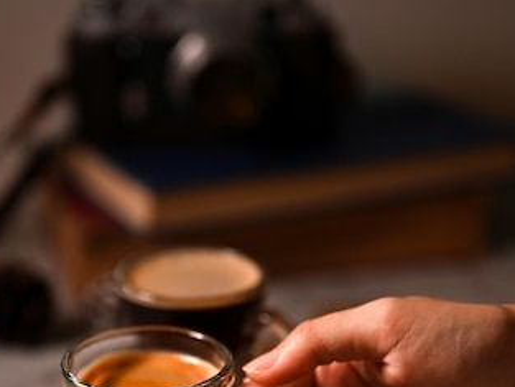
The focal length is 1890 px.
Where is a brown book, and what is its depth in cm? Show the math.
Location: (280, 236)
Opposite edges: (50, 239), (487, 229)
Size in the image = √((487 − 50)² + (239 − 229)²) = 437 px
Actual size ≈ 21.1 cm
Depth = focal length × actual size ÷ size in the image = 1890 × 21.1 ÷ 437 = 91.3 cm
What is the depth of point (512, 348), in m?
0.677
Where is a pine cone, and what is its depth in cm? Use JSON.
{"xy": [12, 305], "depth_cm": 83.4}
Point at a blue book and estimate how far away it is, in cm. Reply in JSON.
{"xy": [300, 173], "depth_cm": 88.2}
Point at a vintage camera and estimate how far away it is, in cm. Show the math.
Location: (204, 66)
Opposite edges: (69, 60), (356, 73)
Size in the image = √((356 − 69)² + (73 − 60)²) = 287 px
Actual size ≈ 13.6 cm
Depth = focal length × actual size ÷ size in the image = 1890 × 13.6 ÷ 287 = 89.6 cm
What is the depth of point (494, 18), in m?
1.018
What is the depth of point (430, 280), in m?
0.900
